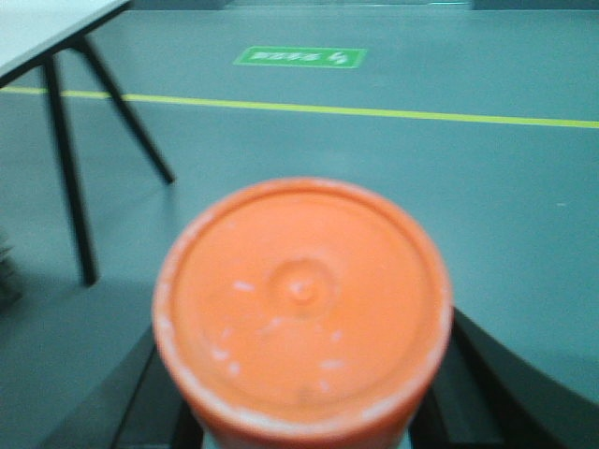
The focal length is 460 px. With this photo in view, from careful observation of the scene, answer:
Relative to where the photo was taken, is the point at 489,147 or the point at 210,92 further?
the point at 210,92

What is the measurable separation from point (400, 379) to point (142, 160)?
2.01 metres

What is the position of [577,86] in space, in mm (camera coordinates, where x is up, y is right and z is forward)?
(553, 1258, 2098)

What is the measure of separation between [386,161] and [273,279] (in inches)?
68.78

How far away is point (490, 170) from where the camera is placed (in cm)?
169.5

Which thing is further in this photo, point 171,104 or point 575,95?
point 171,104

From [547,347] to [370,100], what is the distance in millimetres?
1354

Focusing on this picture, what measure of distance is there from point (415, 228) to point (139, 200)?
1764mm

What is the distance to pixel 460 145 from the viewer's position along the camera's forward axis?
1837 mm

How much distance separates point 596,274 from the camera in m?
1.29

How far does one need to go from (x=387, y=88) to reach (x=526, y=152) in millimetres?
744

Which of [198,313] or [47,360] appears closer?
[198,313]

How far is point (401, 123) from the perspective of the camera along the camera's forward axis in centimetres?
199.5

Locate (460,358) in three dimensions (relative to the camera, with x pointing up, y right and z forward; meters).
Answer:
(-0.033, 0.036, 0.103)

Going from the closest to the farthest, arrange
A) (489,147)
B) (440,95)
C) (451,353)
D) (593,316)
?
(451,353) < (593,316) < (489,147) < (440,95)

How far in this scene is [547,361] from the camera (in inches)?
43.77

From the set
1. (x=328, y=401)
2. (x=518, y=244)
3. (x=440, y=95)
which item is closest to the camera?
(x=328, y=401)

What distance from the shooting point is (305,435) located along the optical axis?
0.07 meters

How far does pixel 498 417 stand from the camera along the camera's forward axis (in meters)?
0.09

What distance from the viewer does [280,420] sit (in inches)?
2.92

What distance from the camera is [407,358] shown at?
3.18 inches

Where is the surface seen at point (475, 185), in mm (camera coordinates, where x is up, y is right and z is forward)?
(83, 625, 1637)

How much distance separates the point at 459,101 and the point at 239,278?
7.155 feet
